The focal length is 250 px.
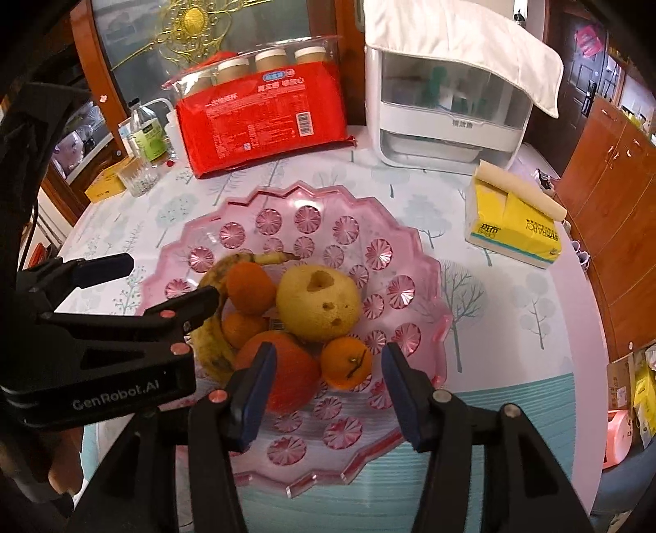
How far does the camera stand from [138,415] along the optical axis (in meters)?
0.058

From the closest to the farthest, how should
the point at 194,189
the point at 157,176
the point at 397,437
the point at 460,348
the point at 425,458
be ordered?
the point at 397,437 → the point at 425,458 → the point at 460,348 → the point at 194,189 → the point at 157,176

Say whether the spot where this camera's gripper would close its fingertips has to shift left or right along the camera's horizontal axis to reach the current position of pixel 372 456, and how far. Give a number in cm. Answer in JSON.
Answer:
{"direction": "right", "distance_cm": 2.5}

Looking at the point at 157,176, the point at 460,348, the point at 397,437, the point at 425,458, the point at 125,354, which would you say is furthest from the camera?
the point at 157,176

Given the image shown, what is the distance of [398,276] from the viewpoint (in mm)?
213

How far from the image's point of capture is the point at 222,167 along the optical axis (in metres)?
0.370

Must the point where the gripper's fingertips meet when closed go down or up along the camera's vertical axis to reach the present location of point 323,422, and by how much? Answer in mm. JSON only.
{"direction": "down", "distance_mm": 69}

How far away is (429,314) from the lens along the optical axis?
0.578 ft

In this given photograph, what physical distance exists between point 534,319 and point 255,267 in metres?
0.308

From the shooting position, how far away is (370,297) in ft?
0.745

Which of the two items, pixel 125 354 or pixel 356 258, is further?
pixel 356 258

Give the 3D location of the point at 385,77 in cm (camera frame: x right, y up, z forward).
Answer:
(7.2, 26.0, 23.3)

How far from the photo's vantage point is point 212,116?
1.013 ft

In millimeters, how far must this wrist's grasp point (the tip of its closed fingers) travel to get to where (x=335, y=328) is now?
56

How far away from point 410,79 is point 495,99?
0.135 meters

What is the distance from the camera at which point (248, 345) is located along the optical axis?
0.183 m

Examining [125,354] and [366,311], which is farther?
[366,311]

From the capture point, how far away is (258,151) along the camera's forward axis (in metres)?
0.364

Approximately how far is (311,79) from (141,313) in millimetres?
399

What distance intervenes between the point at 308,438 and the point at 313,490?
70mm

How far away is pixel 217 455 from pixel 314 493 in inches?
6.88

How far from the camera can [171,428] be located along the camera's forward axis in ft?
0.201

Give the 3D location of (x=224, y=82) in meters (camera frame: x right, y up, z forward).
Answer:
(-0.172, 0.328, 0.286)

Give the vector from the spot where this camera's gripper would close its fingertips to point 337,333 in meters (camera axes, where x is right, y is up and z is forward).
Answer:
(0.005, -0.003, 0.058)

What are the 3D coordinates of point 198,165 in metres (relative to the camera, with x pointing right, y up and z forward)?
(-0.228, 0.205, 0.361)

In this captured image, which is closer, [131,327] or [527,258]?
[131,327]

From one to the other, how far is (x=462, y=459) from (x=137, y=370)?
0.344 ft
